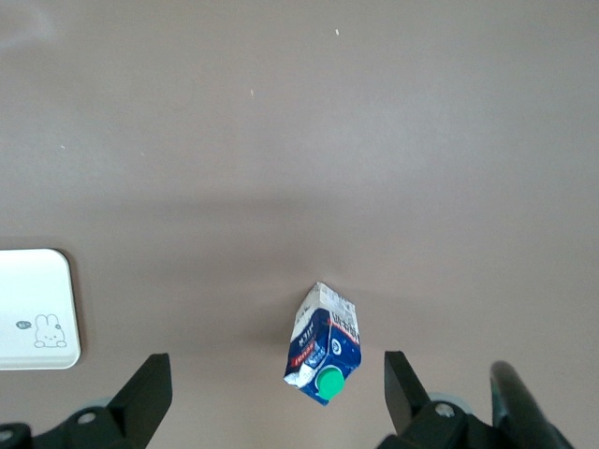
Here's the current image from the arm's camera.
**If you measured straight from the milk @ (327,349) to the spot at (357,80) with a ruler, what would you get? Give it in mm.**
393

**1400 mm: is the spot at (296,169) farther than that from the camera? (Y/N)**
N

**Answer this for the image: the spot at (361,50) closer to the camera than the milk @ (327,349)? (Y/N)**
N

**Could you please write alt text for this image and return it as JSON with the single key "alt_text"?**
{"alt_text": "View from a gripper's camera of a blue and white carton with a green cap on a plain surface, near a white object decorated with a bunny."}

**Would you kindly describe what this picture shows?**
A small blue and white carton with a green cap lies on a plain greyish surface, with part of a white object bearing a bunny drawing at the left and black gripper fingers at the bottom edge.

**Where along the depth axis is the spot at (357,80), counting from the camera? Give it in mm.**
553

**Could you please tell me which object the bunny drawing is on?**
The bunny drawing is on the white, rounded-corner object at the left edge of the picture.

